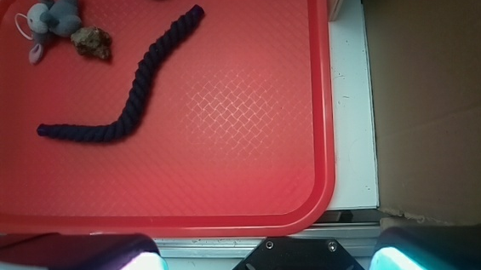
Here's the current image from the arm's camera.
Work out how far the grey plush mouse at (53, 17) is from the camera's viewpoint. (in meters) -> 0.28 m.
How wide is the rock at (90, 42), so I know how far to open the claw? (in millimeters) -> 38 mm.
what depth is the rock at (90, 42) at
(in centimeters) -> 28 cm.
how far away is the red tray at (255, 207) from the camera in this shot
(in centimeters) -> 28 cm.
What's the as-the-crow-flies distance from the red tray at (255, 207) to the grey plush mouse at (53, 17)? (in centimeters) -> 29 cm.
